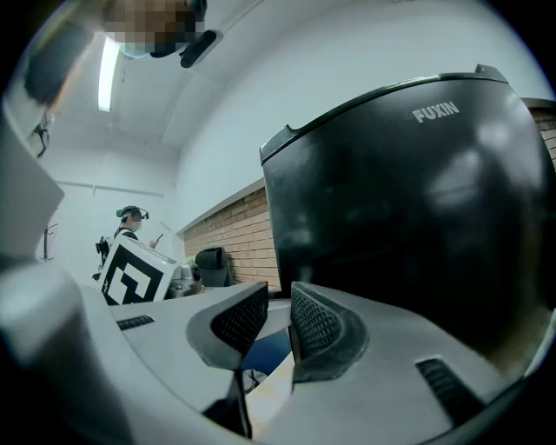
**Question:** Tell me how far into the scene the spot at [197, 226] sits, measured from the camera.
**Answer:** 154.1 centimeters

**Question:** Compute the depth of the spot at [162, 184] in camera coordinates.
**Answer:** 192.4 centimeters

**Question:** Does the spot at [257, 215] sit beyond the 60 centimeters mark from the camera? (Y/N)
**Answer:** Y

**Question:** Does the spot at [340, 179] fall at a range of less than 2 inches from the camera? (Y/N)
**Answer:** N

